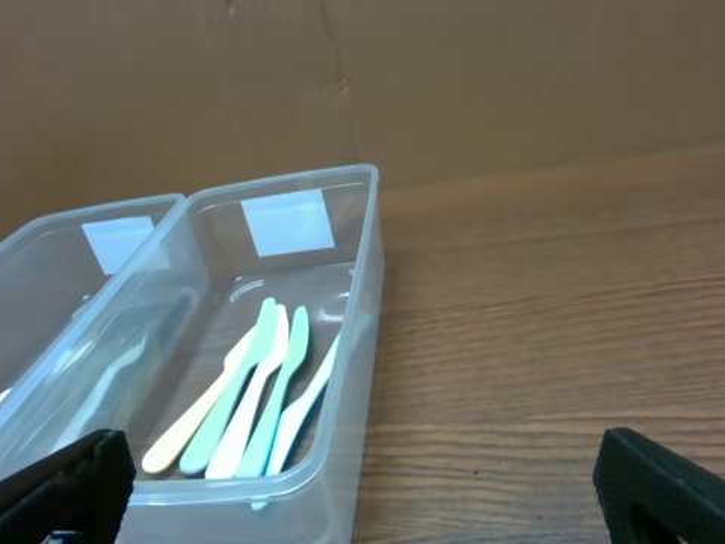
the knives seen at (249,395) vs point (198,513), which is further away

knives seen at (249,395)

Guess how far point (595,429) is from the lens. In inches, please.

11.5

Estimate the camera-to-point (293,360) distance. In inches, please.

15.0

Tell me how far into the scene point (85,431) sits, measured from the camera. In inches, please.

12.8

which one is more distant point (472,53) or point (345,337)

point (472,53)

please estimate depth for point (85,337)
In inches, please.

12.4

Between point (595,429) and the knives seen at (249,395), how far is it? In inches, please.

9.2

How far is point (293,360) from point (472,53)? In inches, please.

15.5

